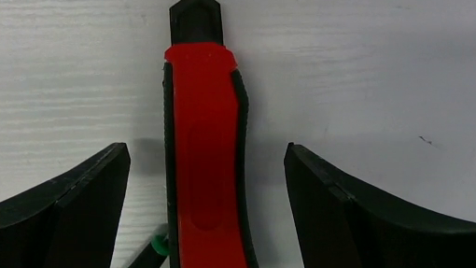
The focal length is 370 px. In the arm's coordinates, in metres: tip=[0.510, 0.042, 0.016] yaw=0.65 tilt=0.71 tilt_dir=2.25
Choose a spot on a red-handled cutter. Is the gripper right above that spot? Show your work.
Red-handled cutter: pixel (208, 187)
Going straight down, the gripper lands at: (204, 151)
Error right in the image: about 0.002 m
Error up in the image: about -0.007 m
Image right, in the arm's axes = (cos(yaw), sin(yaw)) = (cos(0.65), sin(0.65)) = (0.796, 0.605)
Image up, in the arm's axes = (-sin(yaw), cos(yaw)) = (-0.605, 0.796)
Move = error right * image right + error up * image up = 0.002 * (0.796, 0.605) + (-0.007) * (-0.605, 0.796) = (0.006, -0.004) m
Goal = tip + move = (0.510, 0.042) + (0.006, -0.004) = (0.516, 0.038) m
Length of the move = sqrt(0.006^2 + (-0.004)^2) = 0.007 m
Lined up (within 0.02 m)? 0.007 < 0.02, so yes
